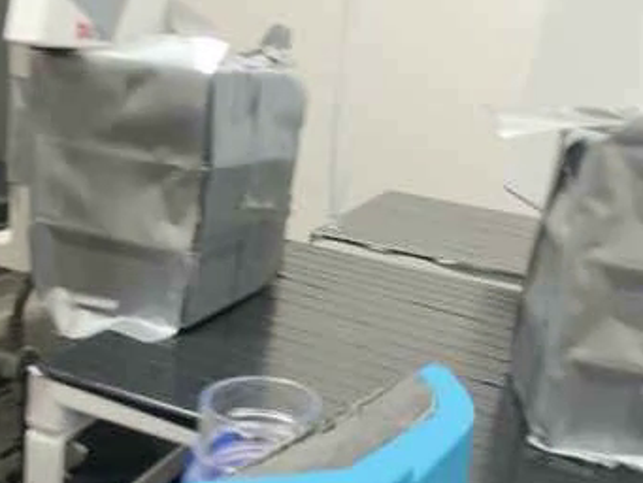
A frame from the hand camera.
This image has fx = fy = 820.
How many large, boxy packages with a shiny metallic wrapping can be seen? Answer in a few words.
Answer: Two packages
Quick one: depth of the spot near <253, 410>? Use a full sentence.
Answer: The camera sees the spot near <253, 410> at a depth of 0.241 m.
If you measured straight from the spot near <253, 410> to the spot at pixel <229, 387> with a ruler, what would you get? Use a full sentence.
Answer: Measured point to point, the spot near <253, 410> and the spot at pixel <229, 387> are 0.011 m apart.
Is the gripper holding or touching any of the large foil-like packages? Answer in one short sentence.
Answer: No, the gripper is not holding or touching any of the large foil-like packages.
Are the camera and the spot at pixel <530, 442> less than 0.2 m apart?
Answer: no
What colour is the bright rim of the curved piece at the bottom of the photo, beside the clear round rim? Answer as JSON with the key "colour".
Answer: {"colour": "blue"}
